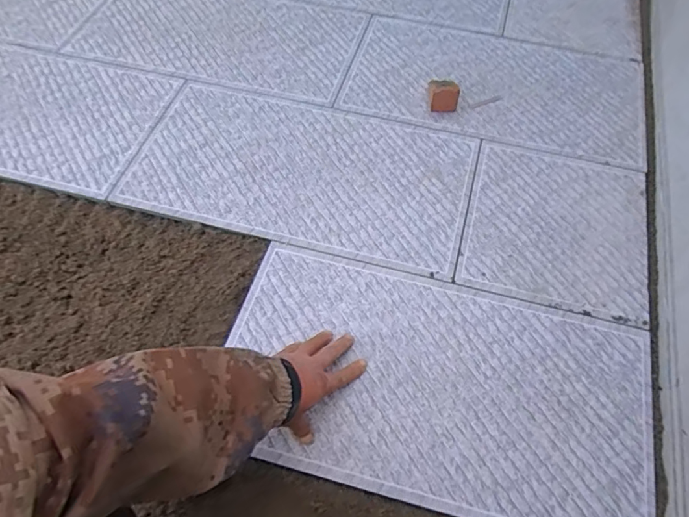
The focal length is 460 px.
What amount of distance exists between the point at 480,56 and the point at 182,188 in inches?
25.39

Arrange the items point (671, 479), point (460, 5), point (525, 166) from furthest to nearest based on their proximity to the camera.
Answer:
1. point (460, 5)
2. point (525, 166)
3. point (671, 479)

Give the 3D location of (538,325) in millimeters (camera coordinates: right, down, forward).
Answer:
(290, 99, 663)

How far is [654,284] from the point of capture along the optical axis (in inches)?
26.77

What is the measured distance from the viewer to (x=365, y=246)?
0.744 metres

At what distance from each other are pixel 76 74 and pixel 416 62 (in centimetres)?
67.6

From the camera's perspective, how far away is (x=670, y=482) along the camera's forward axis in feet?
1.811

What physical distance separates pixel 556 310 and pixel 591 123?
15.62 inches

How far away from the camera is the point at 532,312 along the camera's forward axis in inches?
26.52

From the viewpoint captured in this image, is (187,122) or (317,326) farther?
(187,122)

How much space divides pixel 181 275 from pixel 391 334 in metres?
0.339

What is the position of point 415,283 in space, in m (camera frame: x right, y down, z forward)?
(0.114, 0.037, 0.708)

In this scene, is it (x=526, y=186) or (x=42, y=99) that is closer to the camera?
(x=526, y=186)

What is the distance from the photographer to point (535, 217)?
0.741m

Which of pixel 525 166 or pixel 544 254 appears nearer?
pixel 544 254

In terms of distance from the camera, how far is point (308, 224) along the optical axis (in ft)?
2.516

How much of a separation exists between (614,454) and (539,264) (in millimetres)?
279

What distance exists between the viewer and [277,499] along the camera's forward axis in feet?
2.043

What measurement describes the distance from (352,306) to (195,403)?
1.071 feet

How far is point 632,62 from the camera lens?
88.0cm

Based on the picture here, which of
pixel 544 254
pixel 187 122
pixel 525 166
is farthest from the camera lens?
pixel 187 122

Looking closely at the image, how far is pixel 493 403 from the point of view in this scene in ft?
2.045

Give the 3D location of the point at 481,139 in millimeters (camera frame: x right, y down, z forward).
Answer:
(258, -222, 820)
